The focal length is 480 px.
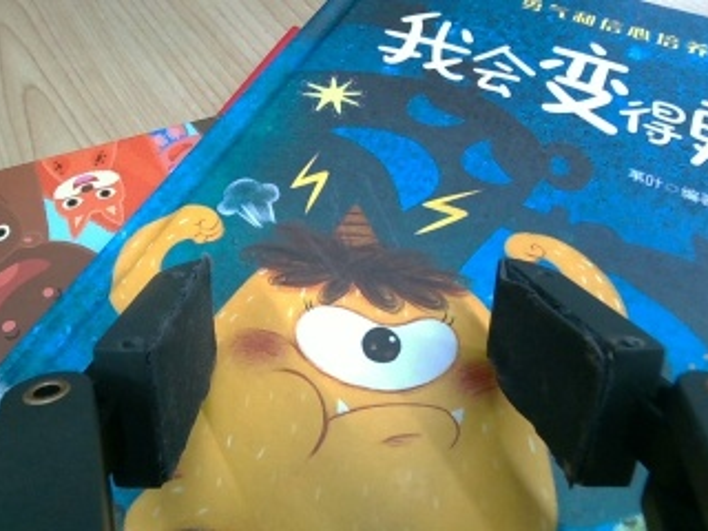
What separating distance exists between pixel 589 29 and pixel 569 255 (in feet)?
0.321

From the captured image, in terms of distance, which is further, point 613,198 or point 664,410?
point 613,198

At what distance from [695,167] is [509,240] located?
0.062 metres

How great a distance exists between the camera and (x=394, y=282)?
4.58 inches

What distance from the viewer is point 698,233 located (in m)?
0.130

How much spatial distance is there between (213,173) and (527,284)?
0.286ft

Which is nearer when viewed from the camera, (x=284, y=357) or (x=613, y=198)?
(x=284, y=357)

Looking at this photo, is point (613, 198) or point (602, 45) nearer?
point (613, 198)

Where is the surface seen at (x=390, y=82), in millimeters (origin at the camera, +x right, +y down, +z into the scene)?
(11, -58, 153)

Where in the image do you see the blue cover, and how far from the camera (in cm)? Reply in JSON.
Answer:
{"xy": [465, 142], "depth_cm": 14.1}

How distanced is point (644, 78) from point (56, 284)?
187mm

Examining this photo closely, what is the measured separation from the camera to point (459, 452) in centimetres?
9.8

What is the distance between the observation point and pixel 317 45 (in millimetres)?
161

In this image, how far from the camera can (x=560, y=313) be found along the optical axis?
0.248ft

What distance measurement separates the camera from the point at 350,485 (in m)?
0.093

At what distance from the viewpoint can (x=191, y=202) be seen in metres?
0.125

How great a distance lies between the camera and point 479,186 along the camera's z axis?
0.133m

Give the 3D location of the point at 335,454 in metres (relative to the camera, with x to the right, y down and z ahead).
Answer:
(-0.004, 0.038, 0.096)
